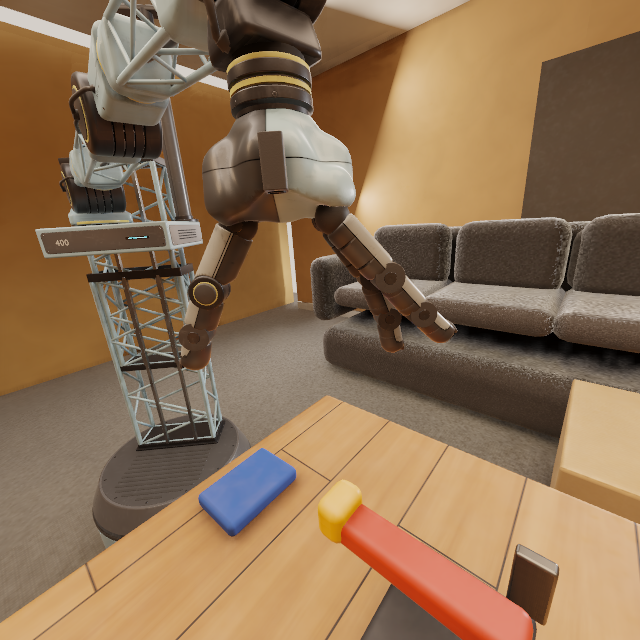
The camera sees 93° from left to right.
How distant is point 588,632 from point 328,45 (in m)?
3.704

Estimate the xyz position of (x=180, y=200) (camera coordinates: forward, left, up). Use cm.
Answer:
(101.0, 47.0, 40.3)

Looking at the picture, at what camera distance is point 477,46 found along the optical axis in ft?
7.561

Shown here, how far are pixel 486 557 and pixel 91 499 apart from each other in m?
1.762

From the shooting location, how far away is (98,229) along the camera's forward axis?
829mm

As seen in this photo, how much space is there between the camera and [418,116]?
270.7 cm

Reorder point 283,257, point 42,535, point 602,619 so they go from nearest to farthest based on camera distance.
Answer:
point 602,619 → point 42,535 → point 283,257

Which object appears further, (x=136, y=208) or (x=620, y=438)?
(x=136, y=208)

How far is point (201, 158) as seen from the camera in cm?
336.3

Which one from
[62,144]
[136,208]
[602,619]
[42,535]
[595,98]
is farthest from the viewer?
[136,208]

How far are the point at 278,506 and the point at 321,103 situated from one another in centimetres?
391.0

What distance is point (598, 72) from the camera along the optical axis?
1.845 meters

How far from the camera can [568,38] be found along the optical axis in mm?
1988

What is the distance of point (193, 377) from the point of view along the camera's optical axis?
2.548 meters

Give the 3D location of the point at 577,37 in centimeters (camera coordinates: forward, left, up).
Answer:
(196.1, -168.4, 184.7)

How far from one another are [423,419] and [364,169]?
8.515 ft

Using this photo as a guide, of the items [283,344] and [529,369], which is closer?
[529,369]

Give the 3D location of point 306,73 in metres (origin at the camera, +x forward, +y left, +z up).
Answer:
(0.203, 0.009, 0.167)

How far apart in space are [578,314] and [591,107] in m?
1.464

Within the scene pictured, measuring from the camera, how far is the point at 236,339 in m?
3.352

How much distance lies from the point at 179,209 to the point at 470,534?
1129 mm

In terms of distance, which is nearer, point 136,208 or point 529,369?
point 529,369

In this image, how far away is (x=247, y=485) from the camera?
18.18 inches
